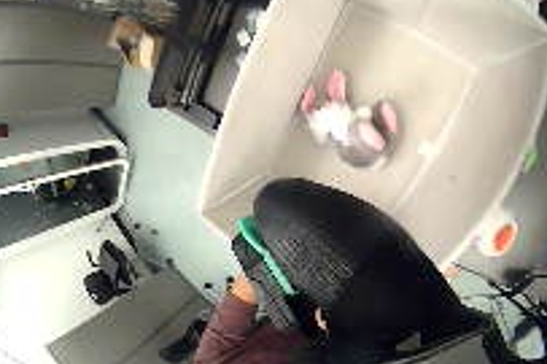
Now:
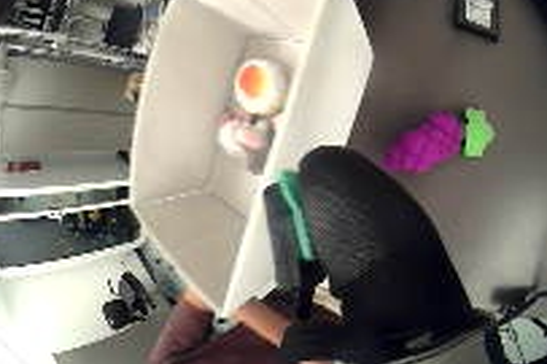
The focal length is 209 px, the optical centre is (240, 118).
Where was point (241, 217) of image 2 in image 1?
hidden
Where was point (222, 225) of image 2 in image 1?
hidden
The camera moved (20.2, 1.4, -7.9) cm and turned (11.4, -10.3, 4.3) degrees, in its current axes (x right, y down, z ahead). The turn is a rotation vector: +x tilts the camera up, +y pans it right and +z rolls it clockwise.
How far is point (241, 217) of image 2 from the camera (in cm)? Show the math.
In image 1: hidden, so can't triangulate
Estimated depth ≈ 40.2 cm
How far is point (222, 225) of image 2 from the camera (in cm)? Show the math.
In image 1: hidden, so can't triangulate
Estimated depth ≈ 37.4 cm
